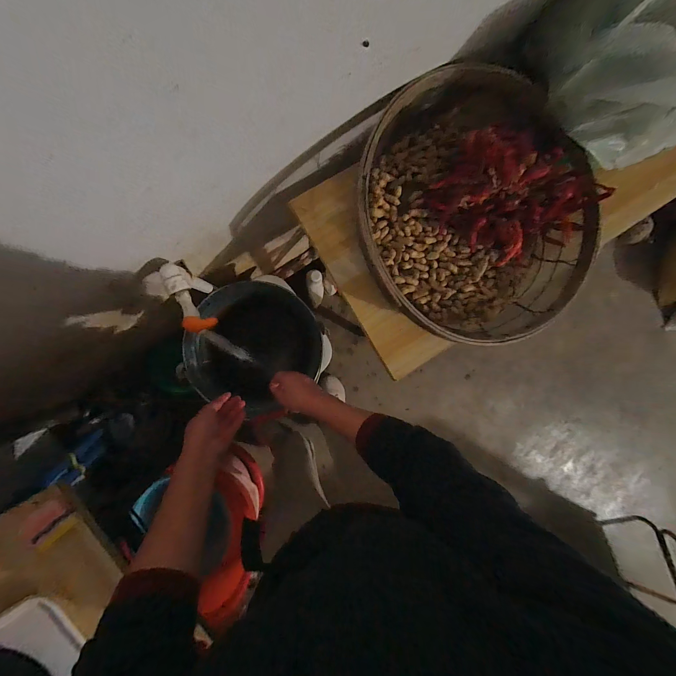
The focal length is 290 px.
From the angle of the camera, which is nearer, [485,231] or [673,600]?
[485,231]

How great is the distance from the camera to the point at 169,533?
14.13 inches

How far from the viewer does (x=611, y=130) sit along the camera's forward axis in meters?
0.450

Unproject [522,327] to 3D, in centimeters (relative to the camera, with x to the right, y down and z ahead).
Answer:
(34.5, -1.9, 55.0)

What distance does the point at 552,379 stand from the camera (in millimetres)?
1445

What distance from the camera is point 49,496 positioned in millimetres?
480

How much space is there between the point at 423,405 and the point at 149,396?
3.846ft

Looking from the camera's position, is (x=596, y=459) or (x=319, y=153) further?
(x=596, y=459)

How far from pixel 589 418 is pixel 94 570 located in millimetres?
1941

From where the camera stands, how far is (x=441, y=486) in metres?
0.360

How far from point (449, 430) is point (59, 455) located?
1.521m

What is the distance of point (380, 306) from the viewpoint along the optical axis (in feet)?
1.869

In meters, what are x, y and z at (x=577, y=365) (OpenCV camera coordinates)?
(1.171, 0.136, 1.431)

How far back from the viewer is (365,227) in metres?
0.448

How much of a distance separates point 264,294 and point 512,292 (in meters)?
0.612

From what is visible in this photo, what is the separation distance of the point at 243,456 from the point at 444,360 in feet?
3.162

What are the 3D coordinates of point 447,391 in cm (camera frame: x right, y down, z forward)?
(52.8, 25.8, 140.7)

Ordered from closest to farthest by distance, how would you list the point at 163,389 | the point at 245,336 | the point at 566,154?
the point at 566,154 < the point at 245,336 < the point at 163,389

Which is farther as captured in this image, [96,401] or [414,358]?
[96,401]

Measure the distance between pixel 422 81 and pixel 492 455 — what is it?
150.4 cm

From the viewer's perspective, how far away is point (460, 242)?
0.557 meters

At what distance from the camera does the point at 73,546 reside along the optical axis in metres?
0.484

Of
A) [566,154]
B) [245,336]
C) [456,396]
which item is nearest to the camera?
[566,154]
